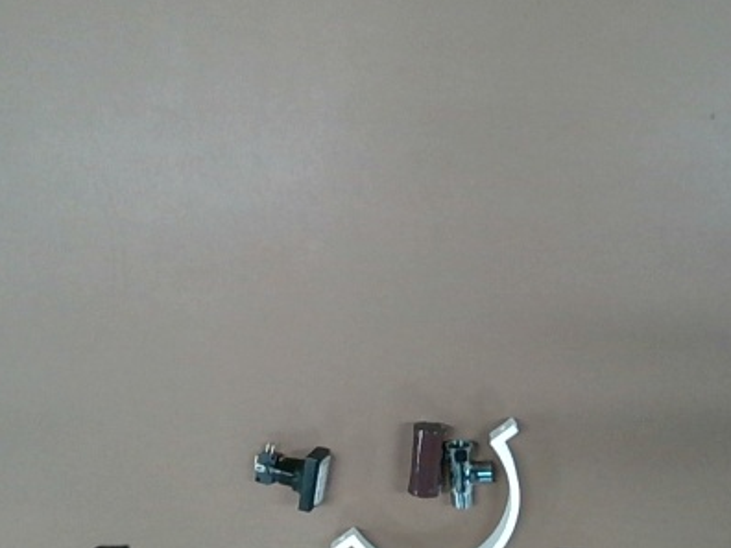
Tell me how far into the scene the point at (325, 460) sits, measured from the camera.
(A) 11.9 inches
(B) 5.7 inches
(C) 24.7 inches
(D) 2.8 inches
C

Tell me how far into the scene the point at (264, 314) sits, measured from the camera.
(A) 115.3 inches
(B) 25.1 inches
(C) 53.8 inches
B

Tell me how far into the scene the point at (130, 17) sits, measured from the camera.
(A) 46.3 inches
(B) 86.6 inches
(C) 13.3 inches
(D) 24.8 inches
D

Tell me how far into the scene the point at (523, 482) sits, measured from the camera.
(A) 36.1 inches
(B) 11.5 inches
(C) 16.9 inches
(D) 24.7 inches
D

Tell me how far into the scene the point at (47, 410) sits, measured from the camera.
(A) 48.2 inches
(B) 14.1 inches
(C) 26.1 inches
C

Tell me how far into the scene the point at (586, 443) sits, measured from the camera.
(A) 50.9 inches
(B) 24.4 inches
B

